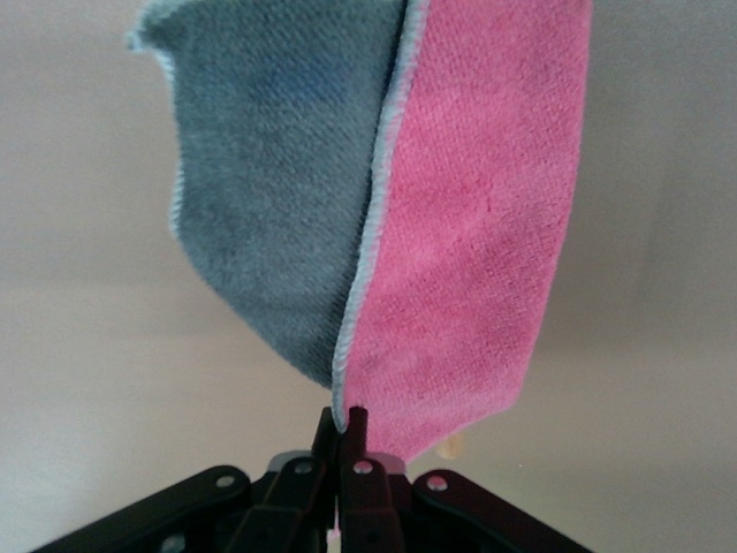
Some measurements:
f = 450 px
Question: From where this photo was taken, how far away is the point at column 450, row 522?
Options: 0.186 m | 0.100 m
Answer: 0.100 m

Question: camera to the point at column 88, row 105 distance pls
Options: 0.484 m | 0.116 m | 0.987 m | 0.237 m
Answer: 0.237 m

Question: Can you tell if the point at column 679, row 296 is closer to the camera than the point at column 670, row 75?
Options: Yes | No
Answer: No

